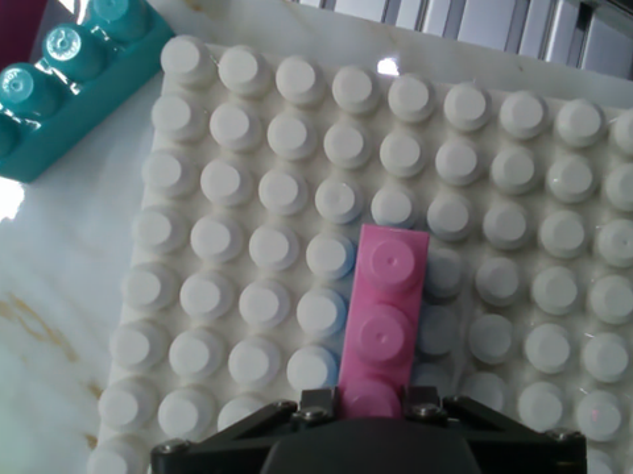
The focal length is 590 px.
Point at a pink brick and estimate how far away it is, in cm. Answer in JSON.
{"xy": [383, 316], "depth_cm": 25.4}
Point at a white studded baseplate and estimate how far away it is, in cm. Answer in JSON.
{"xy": [608, 215], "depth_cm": 33.5}
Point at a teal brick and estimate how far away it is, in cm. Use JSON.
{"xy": [57, 96], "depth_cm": 32.3}
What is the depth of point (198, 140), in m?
0.334
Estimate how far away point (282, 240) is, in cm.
32.4
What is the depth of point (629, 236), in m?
0.329
